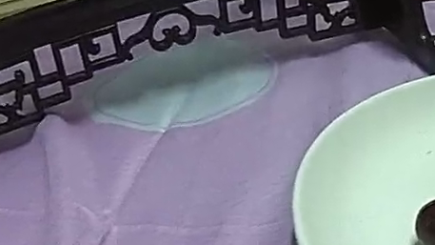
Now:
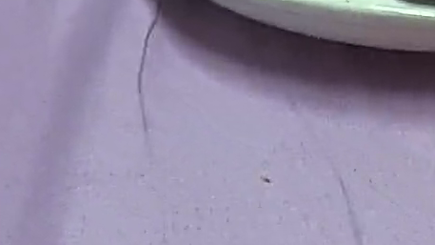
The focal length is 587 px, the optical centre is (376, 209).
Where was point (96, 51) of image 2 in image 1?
out of view
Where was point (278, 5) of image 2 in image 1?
out of view
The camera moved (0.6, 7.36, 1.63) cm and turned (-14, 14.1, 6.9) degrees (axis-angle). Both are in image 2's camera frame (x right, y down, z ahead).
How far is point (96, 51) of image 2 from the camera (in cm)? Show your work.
Same point in image 1: out of view, so can't triangulate
Depth ≈ 20.1 cm
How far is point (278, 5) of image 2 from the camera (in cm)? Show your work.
Same point in image 1: out of view, so can't triangulate
Depth ≈ 17.2 cm
